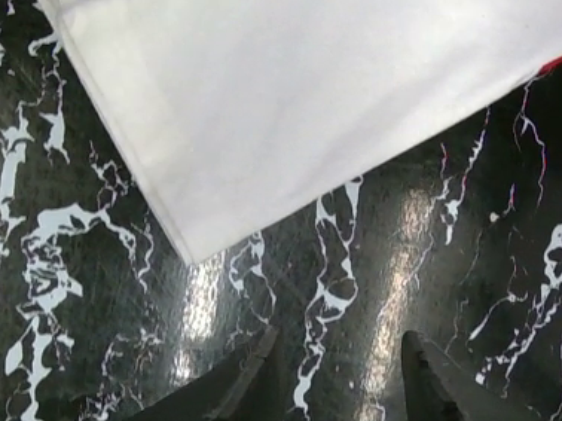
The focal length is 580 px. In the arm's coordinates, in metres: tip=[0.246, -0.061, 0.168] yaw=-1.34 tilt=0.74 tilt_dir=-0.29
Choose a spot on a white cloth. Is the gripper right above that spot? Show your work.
White cloth: at (263, 49)
Going straight down, the gripper lands at: (218, 234)
Offset right in the image ≈ 0.024 m
Offset up in the image ≈ 0.086 m
Image right, in the arm's axes = (cos(yaw), sin(yaw)) = (cos(-1.34), sin(-1.34)) = (0.229, -0.973)
Image up, in the arm's axes = (-sin(yaw), cos(yaw)) = (0.973, 0.229)
Move = offset right * image right + offset up * image up = 0.024 * (0.229, -0.973) + 0.086 * (0.973, 0.229) = (0.089, -0.004) m
Target = tip + move = (0.246, -0.061) + (0.089, -0.004) = (0.335, -0.065) m
Length of the move = sqrt(0.089^2 + (-0.004)^2) = 0.089 m
Lined up (within 0.02 m)? 0.089 >= 0.02, so no
